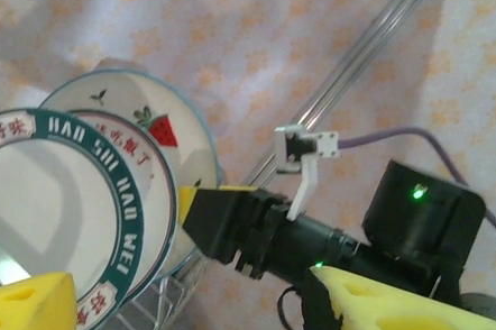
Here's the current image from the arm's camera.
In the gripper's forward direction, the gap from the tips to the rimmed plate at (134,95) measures 326 millimeters.
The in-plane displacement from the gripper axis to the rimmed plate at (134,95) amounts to 54 millimeters left and 86 millimeters down.
